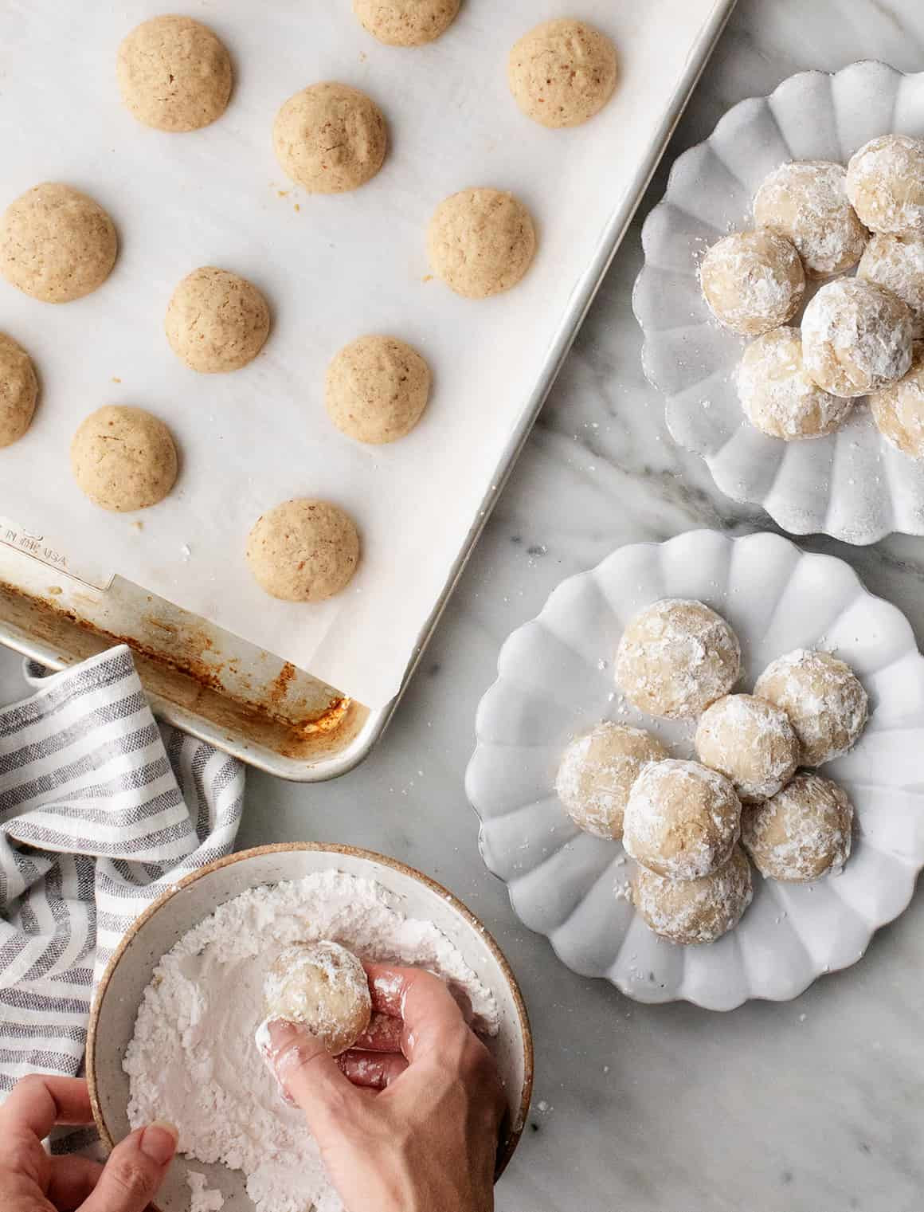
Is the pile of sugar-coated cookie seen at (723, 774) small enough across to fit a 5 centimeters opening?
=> No.
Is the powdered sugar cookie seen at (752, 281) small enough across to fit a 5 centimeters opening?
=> Yes.
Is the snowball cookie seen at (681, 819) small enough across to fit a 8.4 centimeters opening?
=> Yes.
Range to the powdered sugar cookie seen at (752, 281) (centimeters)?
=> 57.5 centimeters.
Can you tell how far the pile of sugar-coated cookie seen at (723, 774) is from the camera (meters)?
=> 0.584 meters.
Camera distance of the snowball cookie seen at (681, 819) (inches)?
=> 22.3 inches.
